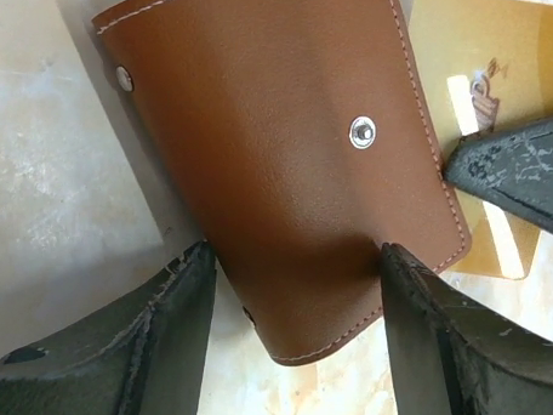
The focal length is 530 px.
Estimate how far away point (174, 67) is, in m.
0.121
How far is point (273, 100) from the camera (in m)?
0.127
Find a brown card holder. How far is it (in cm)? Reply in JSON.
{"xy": [258, 49], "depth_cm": 12.4}
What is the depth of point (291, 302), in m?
0.141
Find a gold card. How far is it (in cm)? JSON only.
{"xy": [499, 47], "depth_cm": 15.1}
